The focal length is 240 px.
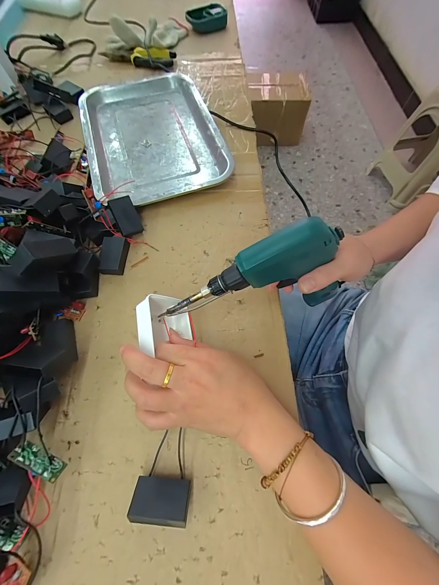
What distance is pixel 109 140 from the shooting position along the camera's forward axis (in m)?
0.412

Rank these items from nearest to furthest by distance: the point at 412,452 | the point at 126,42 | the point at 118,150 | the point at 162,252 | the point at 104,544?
1. the point at 412,452
2. the point at 104,544
3. the point at 162,252
4. the point at 118,150
5. the point at 126,42

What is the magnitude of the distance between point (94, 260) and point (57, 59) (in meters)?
0.575

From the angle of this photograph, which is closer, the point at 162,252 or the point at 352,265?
the point at 352,265

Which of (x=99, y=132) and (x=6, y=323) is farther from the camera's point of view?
(x=99, y=132)

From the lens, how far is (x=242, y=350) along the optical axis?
268mm

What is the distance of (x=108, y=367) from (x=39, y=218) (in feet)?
0.597

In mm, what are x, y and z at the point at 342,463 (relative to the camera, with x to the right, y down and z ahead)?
(173, 240, 331)

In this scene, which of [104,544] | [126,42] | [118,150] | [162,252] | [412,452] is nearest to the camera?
[412,452]

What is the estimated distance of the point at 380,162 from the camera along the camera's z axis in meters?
1.365

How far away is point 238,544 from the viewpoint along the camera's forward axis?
0.671 ft

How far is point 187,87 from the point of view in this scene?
1.482ft

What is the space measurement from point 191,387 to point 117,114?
0.510 m

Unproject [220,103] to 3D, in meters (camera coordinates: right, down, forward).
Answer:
(0.002, -0.369, 0.461)

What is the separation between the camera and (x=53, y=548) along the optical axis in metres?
0.207

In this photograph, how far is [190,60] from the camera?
0.518 m

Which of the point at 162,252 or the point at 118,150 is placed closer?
the point at 162,252

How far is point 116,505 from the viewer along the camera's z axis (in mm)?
217

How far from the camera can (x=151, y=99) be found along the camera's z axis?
17.98 inches

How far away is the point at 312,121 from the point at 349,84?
65.7cm

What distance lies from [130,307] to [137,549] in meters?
0.227

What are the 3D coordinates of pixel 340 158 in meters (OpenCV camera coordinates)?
(0.824, -0.918, 1.610)

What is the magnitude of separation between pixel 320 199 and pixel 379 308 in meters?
1.425
